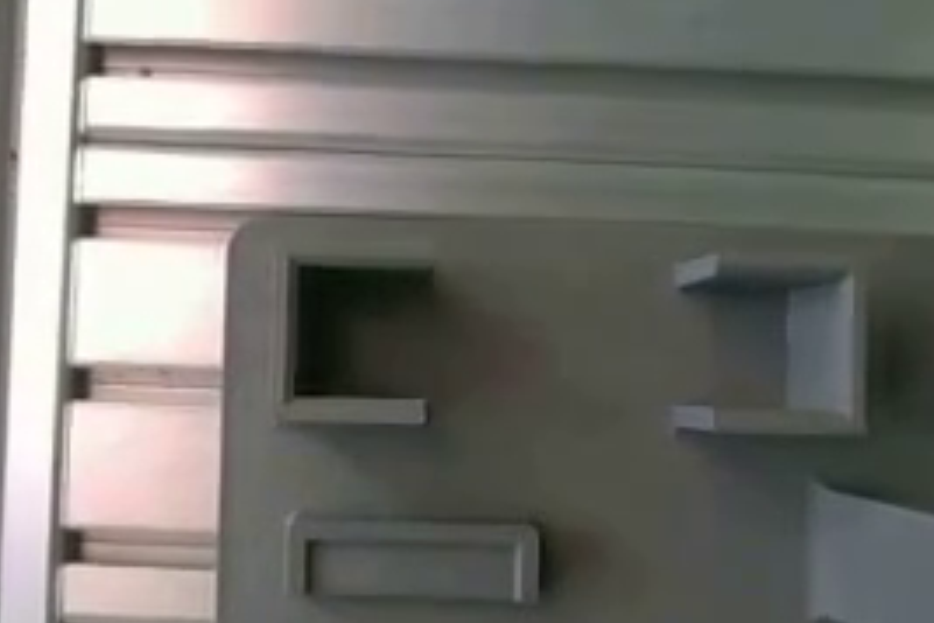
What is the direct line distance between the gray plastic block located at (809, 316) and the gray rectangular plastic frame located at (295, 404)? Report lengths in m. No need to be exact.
That's roughly 0.12 m.

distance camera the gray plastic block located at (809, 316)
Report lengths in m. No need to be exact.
It's 0.32 m away.

